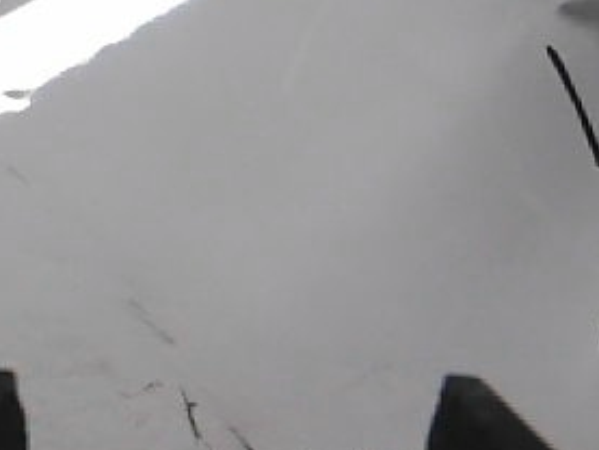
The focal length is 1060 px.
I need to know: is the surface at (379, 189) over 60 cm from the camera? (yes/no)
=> No.
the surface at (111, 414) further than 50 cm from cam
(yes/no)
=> No.
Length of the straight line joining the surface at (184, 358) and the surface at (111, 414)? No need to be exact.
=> Around 2 cm.
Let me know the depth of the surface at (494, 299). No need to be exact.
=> Around 26 cm.
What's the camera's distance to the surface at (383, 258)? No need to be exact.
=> Around 25 cm.
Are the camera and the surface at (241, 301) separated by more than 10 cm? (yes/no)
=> Yes.
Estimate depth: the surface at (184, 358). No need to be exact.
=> Around 23 cm.
